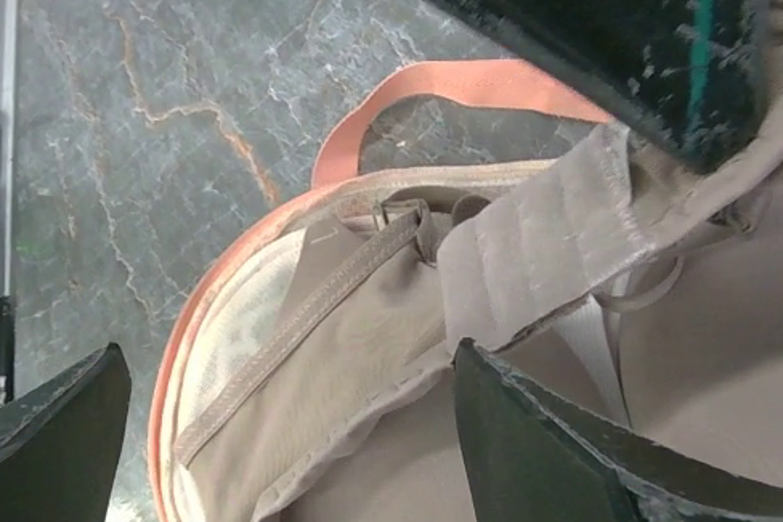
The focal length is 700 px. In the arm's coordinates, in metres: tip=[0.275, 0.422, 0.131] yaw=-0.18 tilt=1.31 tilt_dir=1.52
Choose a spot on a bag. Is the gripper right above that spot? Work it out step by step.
Bag: pixel (737, 304)
Going straight down, the gripper lands at: (374, 409)
Error right in the image ≈ 0.101 m
Error up in the image ≈ 0.037 m
Image right, in the arm's axes = (cos(yaw), sin(yaw)) = (cos(-0.18), sin(-0.18)) = (0.984, -0.179)
Image up, in the arm's axes = (-sin(yaw), cos(yaw)) = (0.179, 0.984)
Move = error right × image right + error up × image up = 0.101 × (0.984, -0.179) + 0.037 × (0.179, 0.984) = (0.106, 0.018) m
New position = tip + move = (0.275, 0.422) + (0.106, 0.018) = (0.381, 0.440) m
Distance to move = √(0.106² + 0.018²) = 0.108 m
Lined up (within 0.02 m)? 0.108 ≥ 0.02, so no
